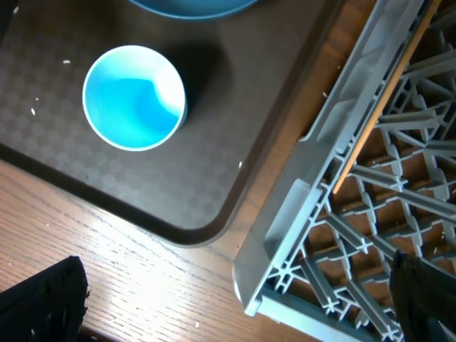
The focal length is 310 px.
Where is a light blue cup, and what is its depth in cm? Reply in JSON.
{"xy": [134, 95], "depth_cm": 27.3}
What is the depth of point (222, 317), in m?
0.338
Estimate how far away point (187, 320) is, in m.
0.340
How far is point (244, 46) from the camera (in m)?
0.304
